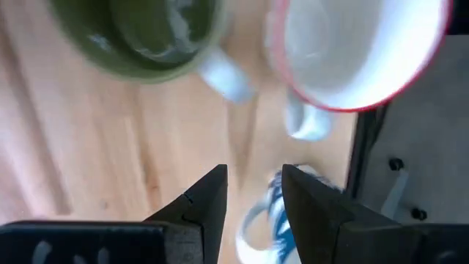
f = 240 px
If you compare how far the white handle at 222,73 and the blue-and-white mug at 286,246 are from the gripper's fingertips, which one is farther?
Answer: the blue-and-white mug
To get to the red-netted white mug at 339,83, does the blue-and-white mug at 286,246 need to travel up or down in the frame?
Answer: up
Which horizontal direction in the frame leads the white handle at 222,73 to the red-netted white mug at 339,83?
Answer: right
